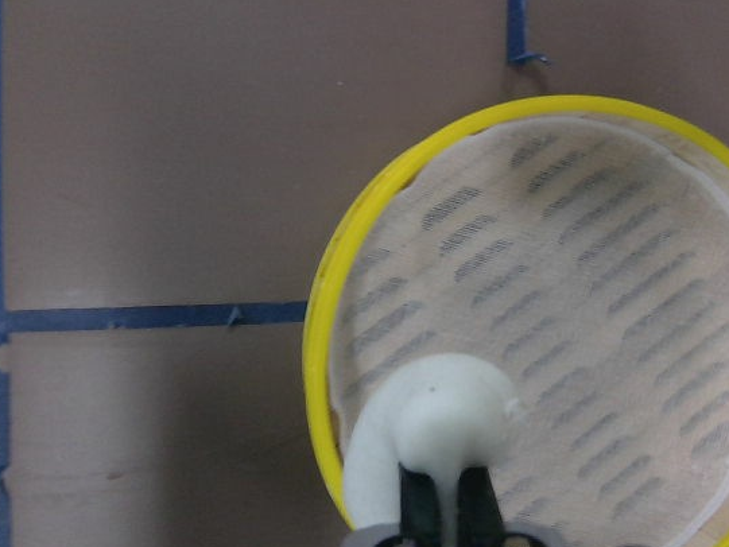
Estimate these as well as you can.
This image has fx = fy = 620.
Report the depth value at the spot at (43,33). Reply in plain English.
The camera sees the spot at (43,33) at a depth of 0.289 m.
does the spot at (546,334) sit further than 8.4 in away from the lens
yes
